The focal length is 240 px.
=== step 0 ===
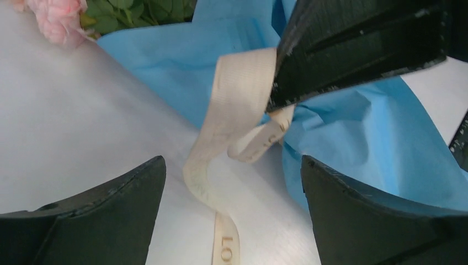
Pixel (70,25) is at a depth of 20.2 centimetres.
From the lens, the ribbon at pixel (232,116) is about 11.2 centimetres away.
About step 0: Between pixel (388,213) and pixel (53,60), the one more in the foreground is pixel (388,213).
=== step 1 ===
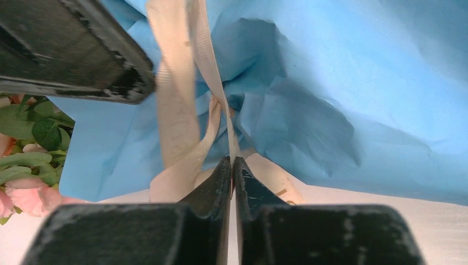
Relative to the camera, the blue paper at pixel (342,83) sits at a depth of 8.4 centimetres.
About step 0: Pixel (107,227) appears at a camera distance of 8.0 centimetres.
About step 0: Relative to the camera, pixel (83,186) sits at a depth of 21.5 centimetres.
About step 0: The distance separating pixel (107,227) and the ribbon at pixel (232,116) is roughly 6.7 centimetres.
